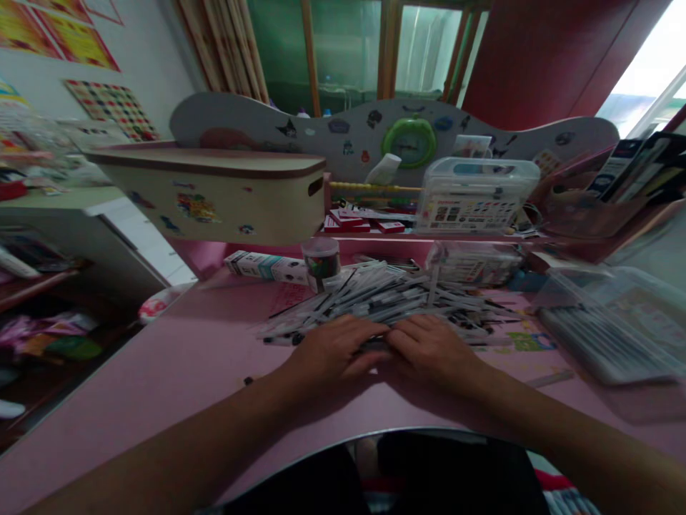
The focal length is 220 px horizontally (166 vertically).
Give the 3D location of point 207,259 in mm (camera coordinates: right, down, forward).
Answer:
(-261, 5, 488)

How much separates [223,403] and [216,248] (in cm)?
37.3

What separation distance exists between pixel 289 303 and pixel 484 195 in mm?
400

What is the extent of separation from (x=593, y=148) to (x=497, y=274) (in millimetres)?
324

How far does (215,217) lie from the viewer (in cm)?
29.6

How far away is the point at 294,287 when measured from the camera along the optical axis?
18.20 inches

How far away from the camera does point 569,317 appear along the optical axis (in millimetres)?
325

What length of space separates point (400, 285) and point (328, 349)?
20.0 cm

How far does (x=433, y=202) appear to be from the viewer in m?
0.31

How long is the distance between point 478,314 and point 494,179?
287mm

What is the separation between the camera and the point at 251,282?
48.0 cm

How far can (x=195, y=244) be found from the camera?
0.45 meters

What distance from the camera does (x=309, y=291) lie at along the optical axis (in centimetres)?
45.1

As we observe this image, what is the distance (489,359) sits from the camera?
0.969 feet

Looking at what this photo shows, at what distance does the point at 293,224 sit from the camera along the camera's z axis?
311mm

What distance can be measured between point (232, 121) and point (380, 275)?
1.321ft

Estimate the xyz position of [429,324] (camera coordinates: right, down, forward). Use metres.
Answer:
(0.107, 0.110, 0.264)

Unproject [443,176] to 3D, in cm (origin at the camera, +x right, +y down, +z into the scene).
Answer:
(13.6, -14.7, 28.0)
